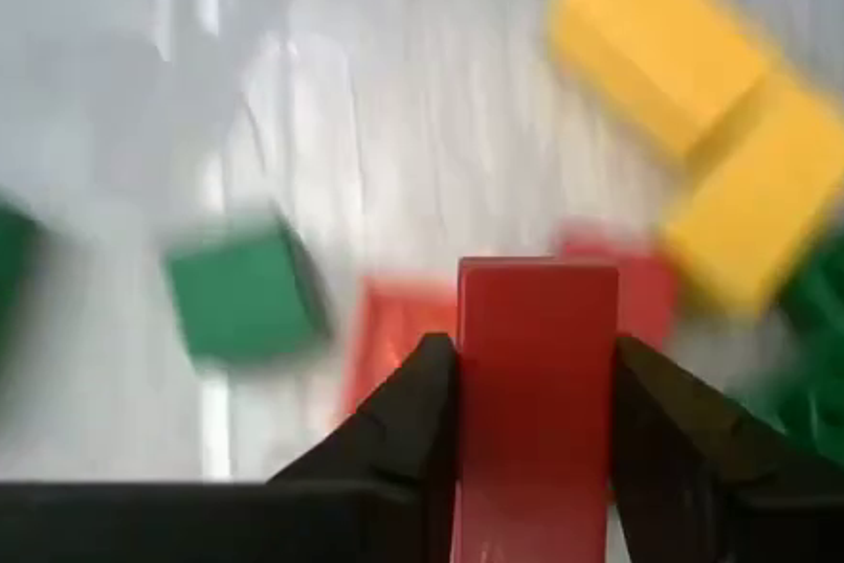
If every pixel's y is replaced by the image height minus y, which side of the red block at (538, 303) does the green block at (249, 309) land on, right or left?
Left.
To bring the camera into contact with one of the green block at (249, 309) or the red block at (538, 303), which needs less travel?
The red block.
To push the green block at (249, 309) off the farther of the photo's left and right edges, which side of it do I poke, left or right?
Left.
If this scene were split into depth-ordered layers for compositing, would the layer for the red block at (538, 303) sit above the layer for the green block at (249, 309)?
Yes.
